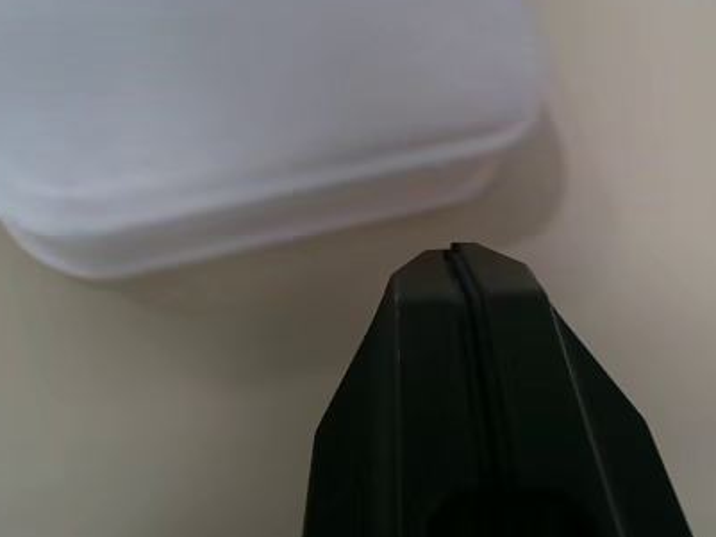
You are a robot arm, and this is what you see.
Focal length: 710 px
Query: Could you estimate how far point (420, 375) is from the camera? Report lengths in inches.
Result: 2.6 in
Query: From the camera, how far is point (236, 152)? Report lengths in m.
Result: 0.088 m
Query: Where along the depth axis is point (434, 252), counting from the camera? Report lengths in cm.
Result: 8.8 cm
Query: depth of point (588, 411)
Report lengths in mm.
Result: 63 mm
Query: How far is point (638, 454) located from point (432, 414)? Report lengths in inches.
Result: 0.7 in
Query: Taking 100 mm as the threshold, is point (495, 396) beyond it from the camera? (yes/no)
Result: no
